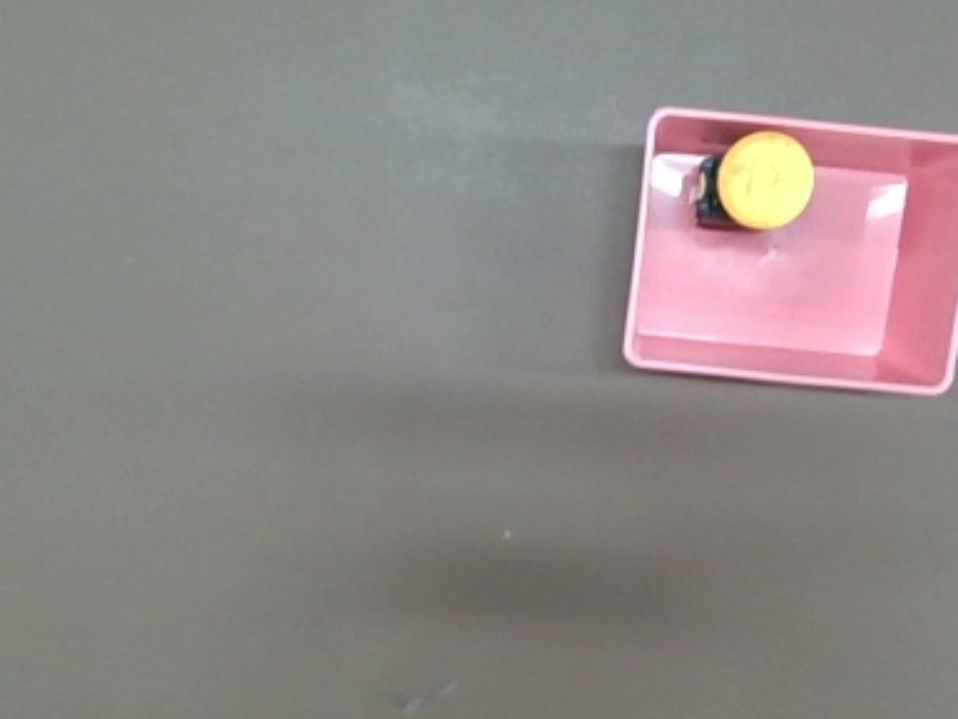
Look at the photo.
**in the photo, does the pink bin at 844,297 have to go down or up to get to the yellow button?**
Up

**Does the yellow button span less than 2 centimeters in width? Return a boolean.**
False

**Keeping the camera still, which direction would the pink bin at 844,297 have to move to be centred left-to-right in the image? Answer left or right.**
Left

